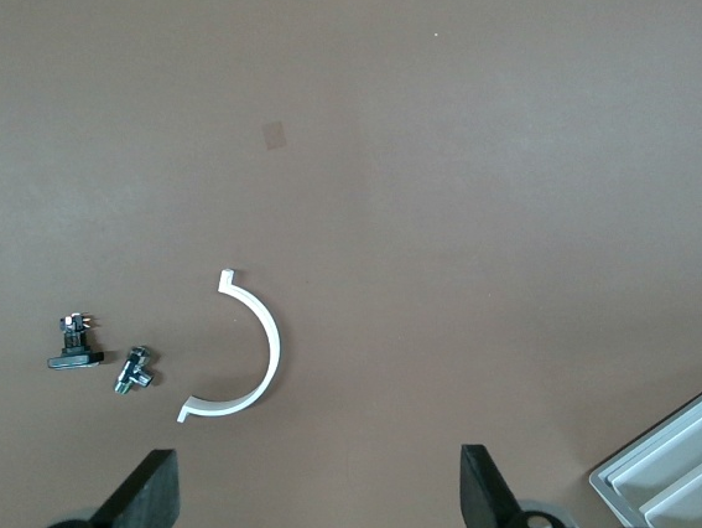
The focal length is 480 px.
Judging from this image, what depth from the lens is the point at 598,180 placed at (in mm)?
552

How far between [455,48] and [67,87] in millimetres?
446

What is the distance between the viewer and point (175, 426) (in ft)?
1.926

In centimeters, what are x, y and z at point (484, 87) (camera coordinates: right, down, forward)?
(15.1, -19.9, 54.6)

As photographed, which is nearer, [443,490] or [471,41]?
[471,41]

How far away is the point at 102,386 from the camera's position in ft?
1.917

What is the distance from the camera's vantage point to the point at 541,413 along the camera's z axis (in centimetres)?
57.8

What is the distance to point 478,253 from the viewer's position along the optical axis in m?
0.562

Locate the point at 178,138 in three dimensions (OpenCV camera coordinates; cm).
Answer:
(-19.9, -14.5, 55.8)

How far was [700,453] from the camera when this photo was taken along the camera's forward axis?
539 mm

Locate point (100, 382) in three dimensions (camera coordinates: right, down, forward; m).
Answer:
(-0.308, 0.146, 0.584)

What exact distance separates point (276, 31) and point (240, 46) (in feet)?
0.144

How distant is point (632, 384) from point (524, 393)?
0.428ft

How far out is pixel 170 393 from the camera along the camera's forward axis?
0.583 m

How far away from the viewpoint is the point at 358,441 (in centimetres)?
58.5

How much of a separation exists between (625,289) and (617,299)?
0.60 inches

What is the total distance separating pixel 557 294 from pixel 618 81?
25.0 cm

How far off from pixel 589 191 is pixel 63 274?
63.0 cm

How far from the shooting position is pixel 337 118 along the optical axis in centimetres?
55.2
